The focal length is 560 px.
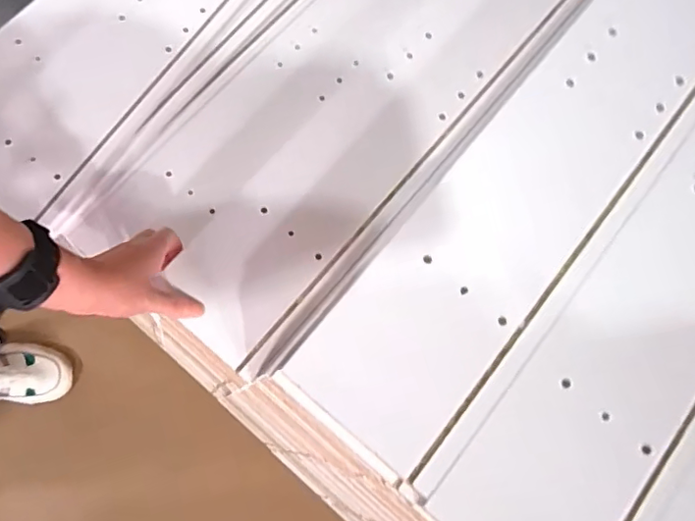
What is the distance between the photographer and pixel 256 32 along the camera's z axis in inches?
25.72

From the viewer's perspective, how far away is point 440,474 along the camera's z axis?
14.41 inches

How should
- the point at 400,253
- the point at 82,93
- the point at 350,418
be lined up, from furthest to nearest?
the point at 82,93
the point at 400,253
the point at 350,418

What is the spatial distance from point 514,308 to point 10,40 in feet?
1.970

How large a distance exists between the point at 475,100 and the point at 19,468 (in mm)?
830

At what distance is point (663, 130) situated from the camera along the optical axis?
18.96 inches

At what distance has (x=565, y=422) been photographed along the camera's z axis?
0.396 meters

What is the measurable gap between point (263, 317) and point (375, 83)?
256 mm

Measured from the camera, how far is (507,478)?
374 millimetres

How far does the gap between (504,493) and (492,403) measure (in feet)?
0.178

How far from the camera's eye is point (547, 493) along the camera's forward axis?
14.85 inches

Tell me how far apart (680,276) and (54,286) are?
0.438m

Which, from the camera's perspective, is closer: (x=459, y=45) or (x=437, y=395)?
(x=437, y=395)

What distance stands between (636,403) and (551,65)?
25.5cm

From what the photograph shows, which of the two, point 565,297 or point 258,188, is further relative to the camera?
point 258,188

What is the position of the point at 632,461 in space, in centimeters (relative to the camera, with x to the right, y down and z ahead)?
(17.8, 13.0, 40.0)

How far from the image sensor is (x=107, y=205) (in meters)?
0.559

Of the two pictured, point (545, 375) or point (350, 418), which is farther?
point (545, 375)

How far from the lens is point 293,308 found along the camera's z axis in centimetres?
48.3

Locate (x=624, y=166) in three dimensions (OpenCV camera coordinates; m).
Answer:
(0.199, -0.069, 0.466)

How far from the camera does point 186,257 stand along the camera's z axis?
47.5 centimetres

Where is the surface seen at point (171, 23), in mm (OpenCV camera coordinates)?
(-198, -264, 608)

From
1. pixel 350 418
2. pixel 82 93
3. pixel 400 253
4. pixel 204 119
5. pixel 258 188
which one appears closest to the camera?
pixel 350 418
